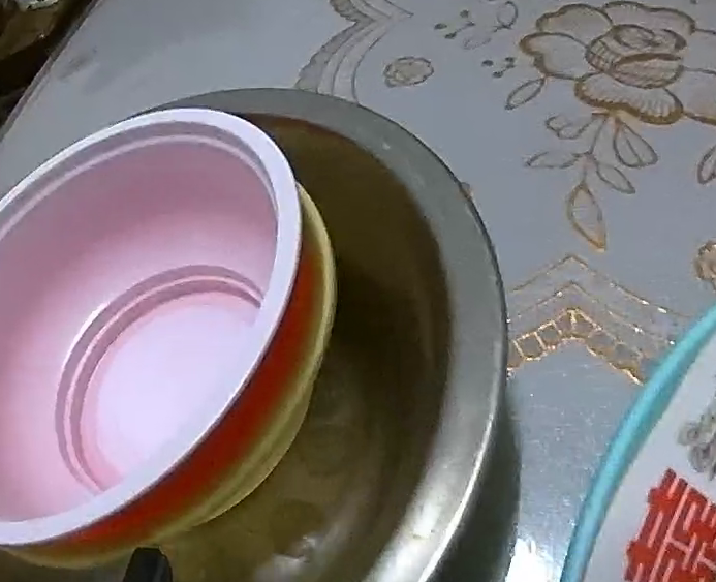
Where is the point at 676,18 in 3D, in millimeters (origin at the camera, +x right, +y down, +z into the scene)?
(138, -120, 231)

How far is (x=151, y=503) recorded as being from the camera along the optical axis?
10.3cm

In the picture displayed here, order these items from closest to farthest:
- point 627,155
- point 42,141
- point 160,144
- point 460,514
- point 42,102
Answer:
point 460,514
point 160,144
point 627,155
point 42,141
point 42,102

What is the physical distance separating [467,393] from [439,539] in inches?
0.95

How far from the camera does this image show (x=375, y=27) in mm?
274

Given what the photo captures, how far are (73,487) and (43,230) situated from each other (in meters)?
0.075

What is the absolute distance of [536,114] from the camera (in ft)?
0.700

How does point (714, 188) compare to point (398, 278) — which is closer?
point (398, 278)

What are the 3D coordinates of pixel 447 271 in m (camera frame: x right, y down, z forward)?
(0.016, -0.004, 0.116)

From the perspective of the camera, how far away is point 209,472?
107 mm

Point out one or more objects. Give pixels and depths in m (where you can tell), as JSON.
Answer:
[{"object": "red bowl", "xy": [231, 459], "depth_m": 0.109}, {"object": "steel bowl", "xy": [377, 398]}, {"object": "pink bowl", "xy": [120, 336], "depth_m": 0.178}, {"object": "yellow bowl", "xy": [315, 336], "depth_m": 0.121}]

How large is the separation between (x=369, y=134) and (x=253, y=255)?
45mm

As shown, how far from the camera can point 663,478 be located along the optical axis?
97 mm

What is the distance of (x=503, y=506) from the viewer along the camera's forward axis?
140 mm

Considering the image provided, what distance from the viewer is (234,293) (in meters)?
0.171

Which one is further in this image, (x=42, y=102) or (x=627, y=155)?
(x=42, y=102)

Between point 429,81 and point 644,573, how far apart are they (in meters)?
0.196

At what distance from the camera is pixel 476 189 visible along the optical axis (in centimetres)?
19.9
